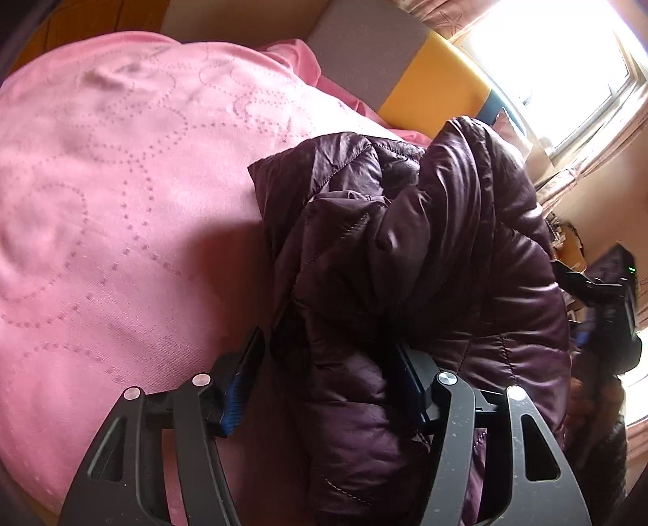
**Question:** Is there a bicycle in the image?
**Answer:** No, there is no bicycle in the image.

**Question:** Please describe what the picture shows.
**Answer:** The picture shows black gripper jaws in front of a dark purple quilted puffer garment and a shiny pink bedspread, with a bright window and another gripper device in the background.

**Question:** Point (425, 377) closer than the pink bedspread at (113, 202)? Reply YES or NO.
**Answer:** YES

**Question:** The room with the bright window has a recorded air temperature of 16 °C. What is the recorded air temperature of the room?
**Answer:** The recorded air temperature of the room is 16 °C.

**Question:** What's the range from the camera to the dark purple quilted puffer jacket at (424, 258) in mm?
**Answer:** 91

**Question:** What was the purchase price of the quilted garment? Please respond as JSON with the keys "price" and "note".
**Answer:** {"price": null, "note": "The price cannot be determined from the photo."}

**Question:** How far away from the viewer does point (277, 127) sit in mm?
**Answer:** 229

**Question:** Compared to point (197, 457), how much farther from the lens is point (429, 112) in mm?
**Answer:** 800

